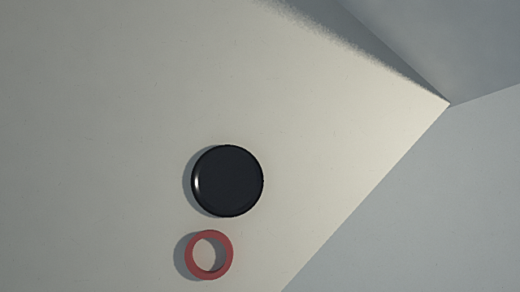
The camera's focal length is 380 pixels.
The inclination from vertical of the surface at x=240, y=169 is 90 deg.
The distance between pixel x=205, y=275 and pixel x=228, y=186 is 19.3 cm.
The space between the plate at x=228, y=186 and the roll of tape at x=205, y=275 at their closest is 3.1 cm.
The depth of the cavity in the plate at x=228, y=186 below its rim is 1.4 cm.
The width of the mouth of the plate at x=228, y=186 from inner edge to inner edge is 15.5 cm.
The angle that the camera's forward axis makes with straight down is 4 deg.
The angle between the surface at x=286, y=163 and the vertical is 90 deg.
